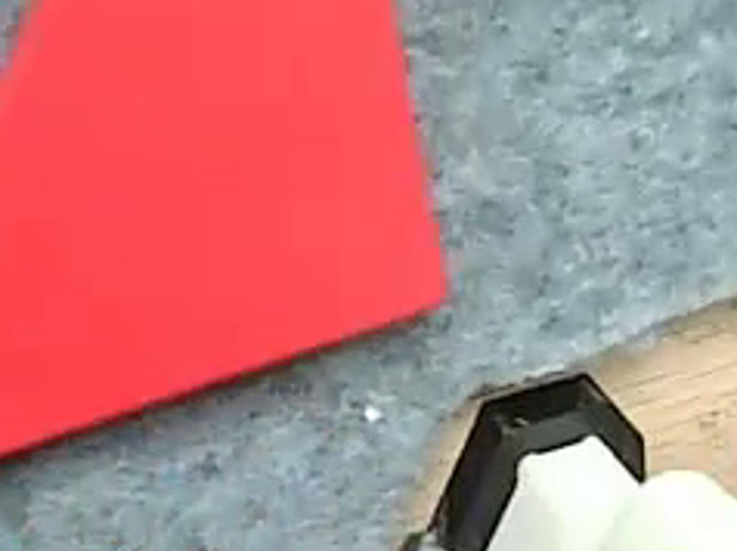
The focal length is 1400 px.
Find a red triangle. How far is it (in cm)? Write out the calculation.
Location: (184, 196)
Endpoints: (10, 62), (443, 281)
Span in pixels = √((443 - 10)² + (281 - 62)²) = 485 px
Physical span ≈ 4.8 cm
Depth = focal length × physical span / span in pixels = 1400 × 4.8 / 485 = 13.9 cm
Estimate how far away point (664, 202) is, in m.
0.148
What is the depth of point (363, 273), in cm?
14.1
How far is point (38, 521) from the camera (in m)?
0.148
